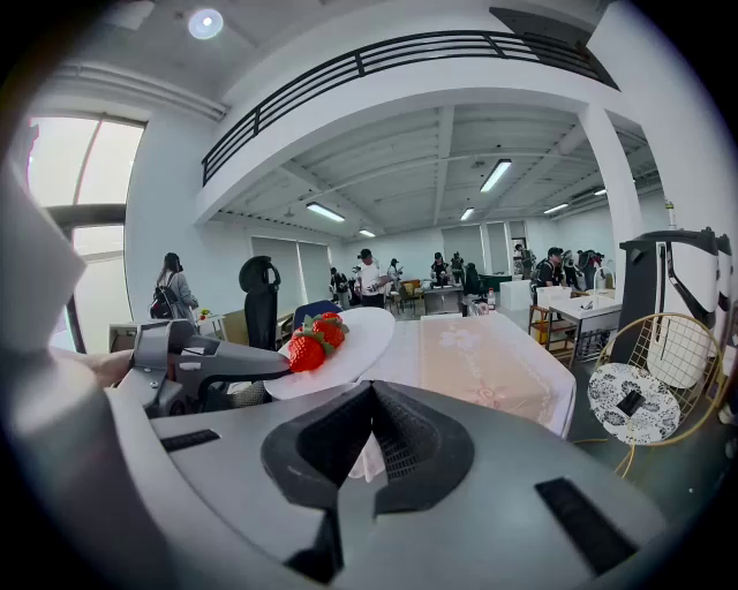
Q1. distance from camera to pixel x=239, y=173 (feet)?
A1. 5.0

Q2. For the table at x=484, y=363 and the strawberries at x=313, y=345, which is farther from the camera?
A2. table

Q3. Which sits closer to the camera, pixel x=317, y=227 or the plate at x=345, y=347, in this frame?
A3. plate at x=345, y=347

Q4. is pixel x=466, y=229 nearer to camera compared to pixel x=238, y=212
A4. nope

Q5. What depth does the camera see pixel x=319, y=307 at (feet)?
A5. 4.0

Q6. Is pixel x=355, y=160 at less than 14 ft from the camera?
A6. yep

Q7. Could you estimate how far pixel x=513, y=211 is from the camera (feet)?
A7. 12.5

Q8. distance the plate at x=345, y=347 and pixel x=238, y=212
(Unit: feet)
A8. 13.3

